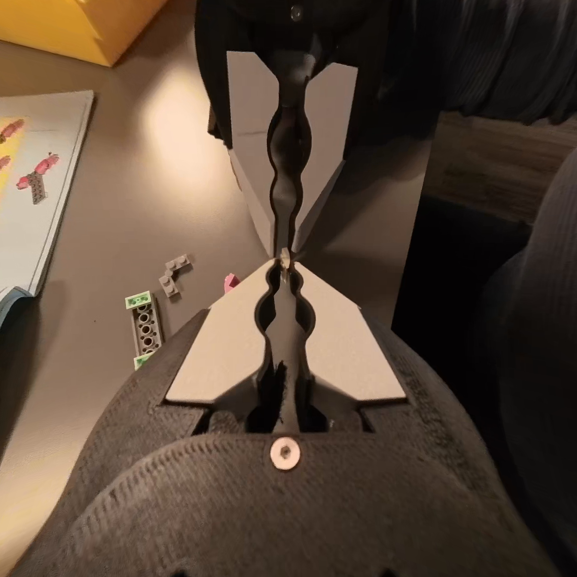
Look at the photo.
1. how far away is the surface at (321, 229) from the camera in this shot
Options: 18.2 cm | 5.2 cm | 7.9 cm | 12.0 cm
18.2 cm
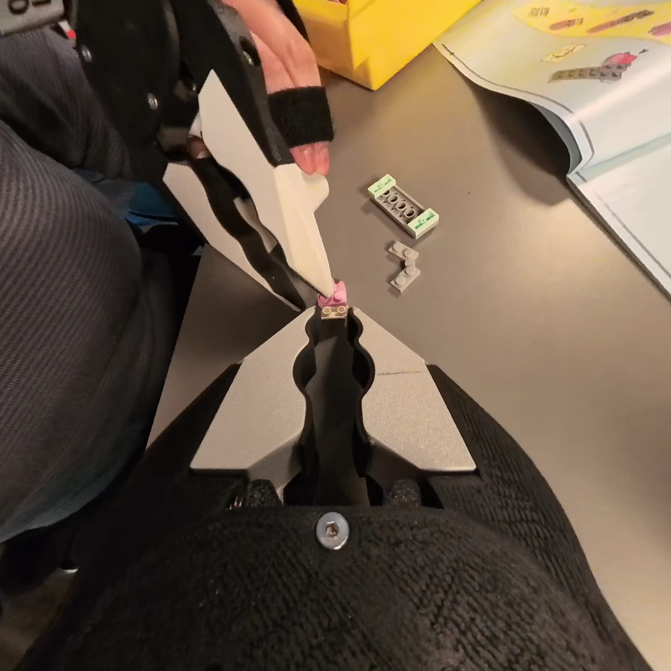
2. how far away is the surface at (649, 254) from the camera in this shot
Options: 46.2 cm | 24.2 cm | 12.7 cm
12.7 cm
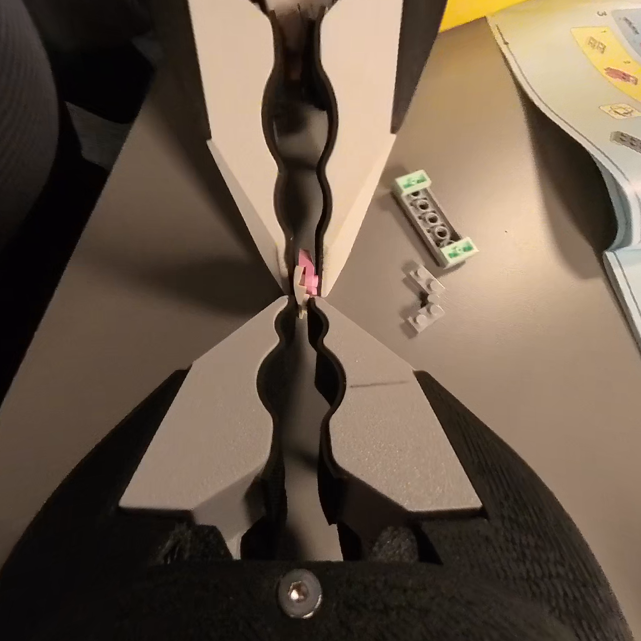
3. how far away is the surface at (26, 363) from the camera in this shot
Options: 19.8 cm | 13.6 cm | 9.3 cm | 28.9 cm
13.6 cm
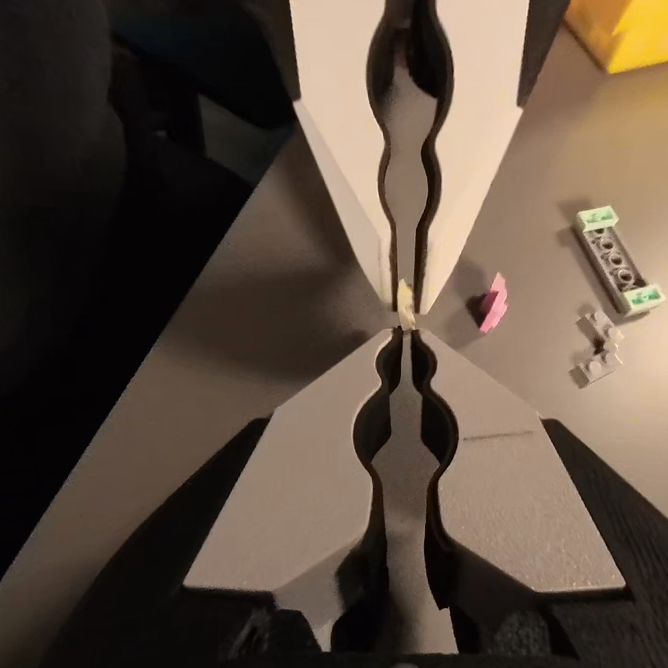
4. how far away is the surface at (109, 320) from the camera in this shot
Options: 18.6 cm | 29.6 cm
29.6 cm
